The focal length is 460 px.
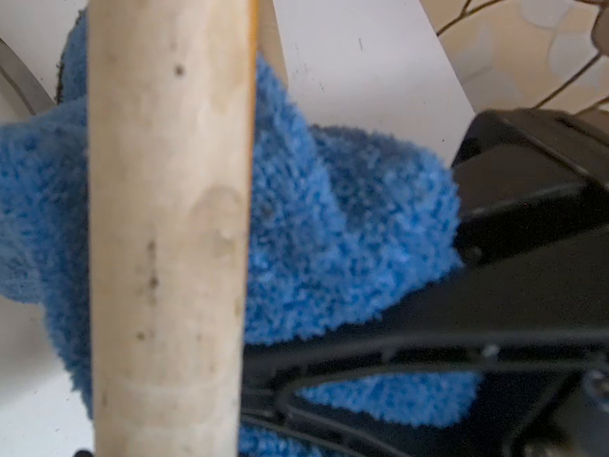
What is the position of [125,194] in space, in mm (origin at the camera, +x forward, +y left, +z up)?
(52, 22, 4)

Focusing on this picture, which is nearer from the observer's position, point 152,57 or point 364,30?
point 152,57

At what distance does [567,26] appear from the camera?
0.622 meters

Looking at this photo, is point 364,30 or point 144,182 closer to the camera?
point 144,182

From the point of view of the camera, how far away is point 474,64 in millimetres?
676

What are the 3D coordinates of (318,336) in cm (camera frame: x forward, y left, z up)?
(8.8, -0.1, -1.8)

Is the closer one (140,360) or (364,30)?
(140,360)

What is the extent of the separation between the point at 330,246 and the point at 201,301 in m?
0.030

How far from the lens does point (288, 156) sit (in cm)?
7.7

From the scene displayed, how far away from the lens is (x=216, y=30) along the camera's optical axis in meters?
0.053

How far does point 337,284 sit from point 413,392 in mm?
36

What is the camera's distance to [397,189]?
8.5 centimetres

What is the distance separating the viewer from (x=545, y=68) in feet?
2.111

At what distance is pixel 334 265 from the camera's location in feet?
0.270

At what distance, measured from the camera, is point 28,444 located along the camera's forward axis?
0.177m

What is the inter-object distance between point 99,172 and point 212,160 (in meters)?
0.014

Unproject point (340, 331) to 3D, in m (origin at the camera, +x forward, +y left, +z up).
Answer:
(0.088, -0.005, -0.017)

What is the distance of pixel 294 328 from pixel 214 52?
4.9cm

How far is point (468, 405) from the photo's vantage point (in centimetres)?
11.6

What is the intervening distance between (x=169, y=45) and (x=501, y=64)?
0.681 m
